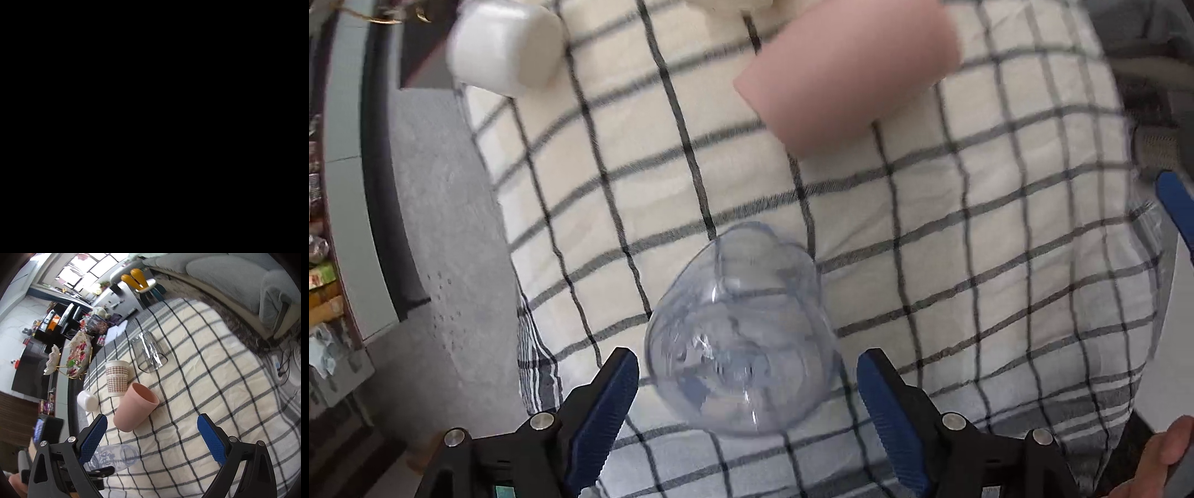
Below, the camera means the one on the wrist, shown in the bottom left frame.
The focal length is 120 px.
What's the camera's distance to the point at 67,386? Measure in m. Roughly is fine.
The point at 67,386 sits about 1.41 meters away.

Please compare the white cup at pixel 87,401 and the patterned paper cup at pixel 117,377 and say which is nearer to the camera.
I'd say the patterned paper cup.

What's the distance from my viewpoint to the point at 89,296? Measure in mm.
Around 2877 millimeters.

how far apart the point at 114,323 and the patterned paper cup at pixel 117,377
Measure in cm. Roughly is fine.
Around 51 centimeters, point to point.

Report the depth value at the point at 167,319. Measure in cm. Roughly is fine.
It's about 32 centimeters away.

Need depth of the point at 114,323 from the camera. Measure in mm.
Maybe 634 millimeters.

